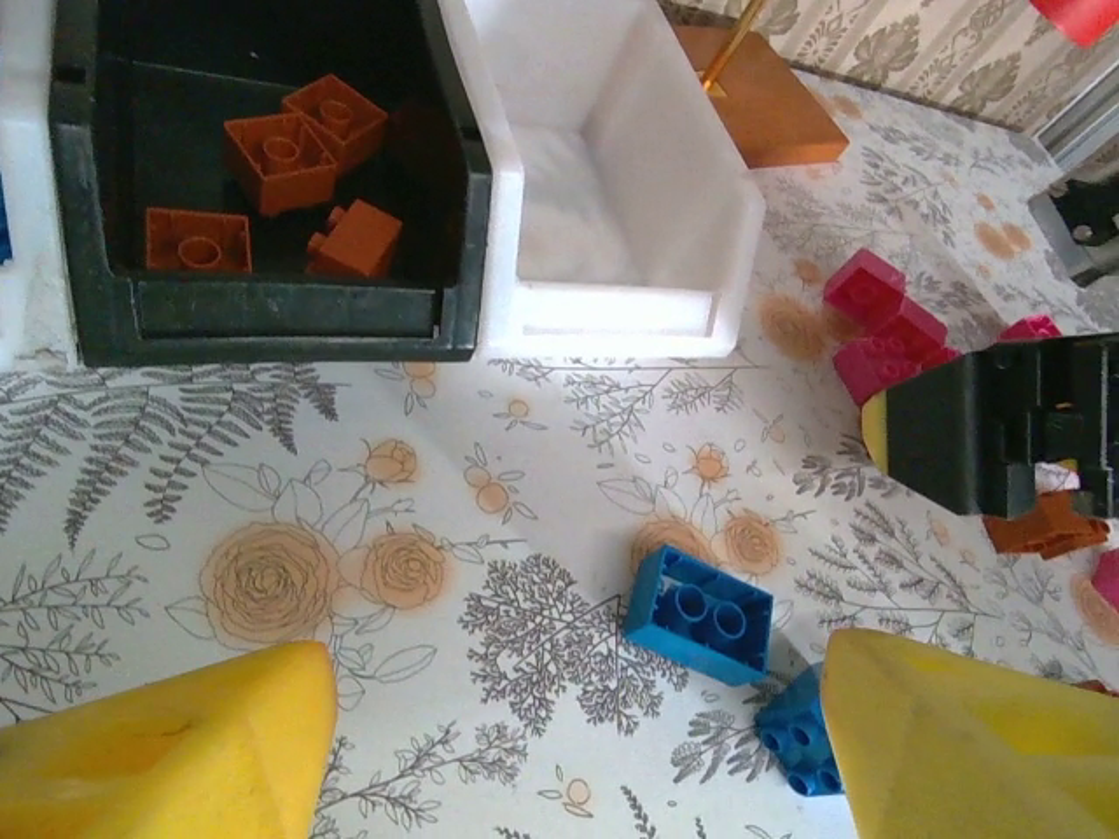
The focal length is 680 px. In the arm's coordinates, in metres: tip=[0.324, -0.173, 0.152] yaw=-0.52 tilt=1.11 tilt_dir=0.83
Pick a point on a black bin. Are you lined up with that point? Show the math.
Black bin: at (264, 322)
Where the gripper would land if lowered vertically: (396, 786)
Offset right in the image: about -0.064 m
Offset up in the image: about 0.122 m
Image right, in the arm's axes = (cos(yaw), sin(yaw)) = (cos(-0.52), sin(-0.52)) = (0.868, -0.497)
Image up, in the arm's axes = (-sin(yaw), cos(yaw)) = (0.497, 0.868)
Move = offset right * image right + offset up * image up = -0.064 * (0.868, -0.497) + 0.122 * (0.497, 0.868) = (0.005, 0.138) m
New position = tip + move = (0.324, -0.173) + (0.005, 0.138) = (0.329, -0.035) m
Distance to move = sqrt(0.005^2 + 0.138^2) = 0.138 m
Lined up (within 0.02 m)? 0.138 >= 0.02, so no
